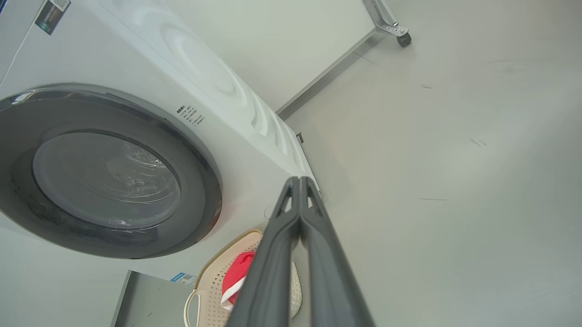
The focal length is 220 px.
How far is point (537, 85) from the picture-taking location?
0.461 metres

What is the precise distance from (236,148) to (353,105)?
1.793 feet

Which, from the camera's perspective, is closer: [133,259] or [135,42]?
[135,42]

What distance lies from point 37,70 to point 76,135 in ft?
0.445

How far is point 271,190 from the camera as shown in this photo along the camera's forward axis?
0.579 metres

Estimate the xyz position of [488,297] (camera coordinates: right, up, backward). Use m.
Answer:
(0.310, -0.212, -0.334)

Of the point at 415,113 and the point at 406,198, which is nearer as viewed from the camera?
the point at 406,198

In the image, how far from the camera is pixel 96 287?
1.048 metres

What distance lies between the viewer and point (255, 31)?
0.862m

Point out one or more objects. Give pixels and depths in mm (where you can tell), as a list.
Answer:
- basket [204, 290]: 614 mm
- clothes [236, 276]
- door [199, 181]: 472 mm

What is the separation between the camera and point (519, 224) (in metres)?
0.359

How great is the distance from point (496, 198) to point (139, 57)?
0.661m

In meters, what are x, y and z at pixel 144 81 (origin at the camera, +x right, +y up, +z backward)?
(-0.239, 0.133, -0.372)

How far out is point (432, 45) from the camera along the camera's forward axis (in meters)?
0.754

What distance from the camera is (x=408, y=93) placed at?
0.703 meters

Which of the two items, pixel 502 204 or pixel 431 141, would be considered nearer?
pixel 502 204

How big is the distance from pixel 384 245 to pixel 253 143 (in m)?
0.360

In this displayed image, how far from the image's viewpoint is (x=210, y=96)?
453 millimetres
